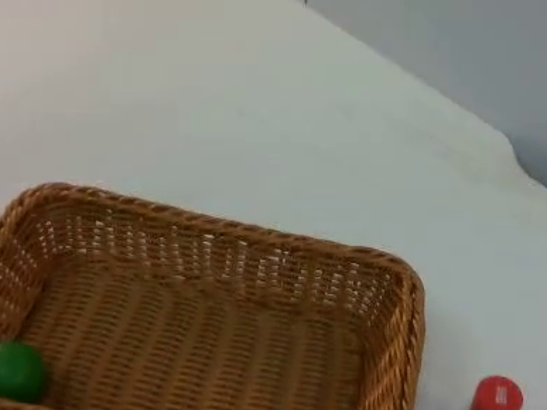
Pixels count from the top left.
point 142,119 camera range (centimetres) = 79.5
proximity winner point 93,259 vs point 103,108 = point 93,259
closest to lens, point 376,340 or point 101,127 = point 376,340
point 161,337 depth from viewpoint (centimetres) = 61.3
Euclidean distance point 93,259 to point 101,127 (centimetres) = 17.2
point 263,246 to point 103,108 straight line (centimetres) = 27.2
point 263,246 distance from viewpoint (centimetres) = 60.7
